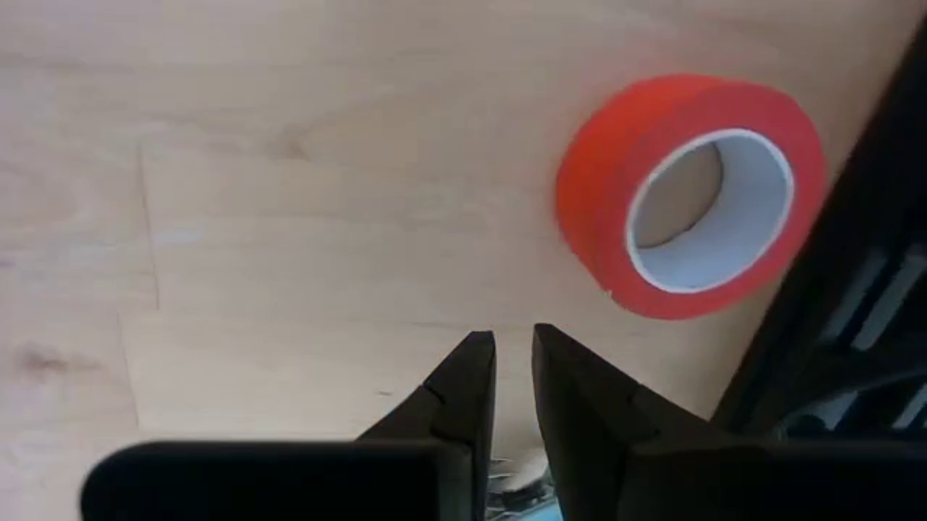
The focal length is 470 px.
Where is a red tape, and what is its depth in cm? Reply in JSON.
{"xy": [690, 194], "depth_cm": 14.4}
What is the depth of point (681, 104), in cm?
10.9
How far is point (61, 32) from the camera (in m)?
0.102
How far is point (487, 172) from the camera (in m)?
0.131
